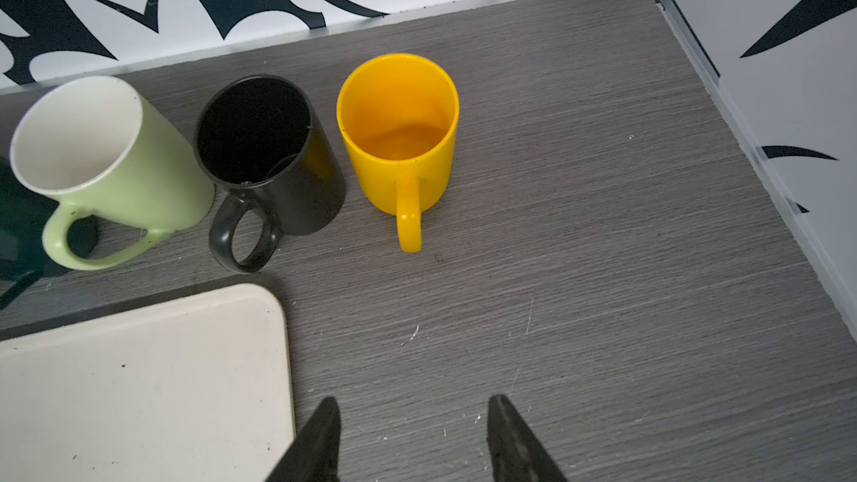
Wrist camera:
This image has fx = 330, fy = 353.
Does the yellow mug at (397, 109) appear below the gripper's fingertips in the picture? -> no
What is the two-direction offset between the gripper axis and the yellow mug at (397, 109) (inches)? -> left by 0.4 inches; up by 1.6 inches
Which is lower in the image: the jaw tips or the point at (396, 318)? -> the jaw tips
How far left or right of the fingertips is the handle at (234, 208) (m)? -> left by 0.115 meters
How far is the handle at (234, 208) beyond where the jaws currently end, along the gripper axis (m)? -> roughly 0.140 meters
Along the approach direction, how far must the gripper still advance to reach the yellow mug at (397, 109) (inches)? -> roughly 8.7 inches
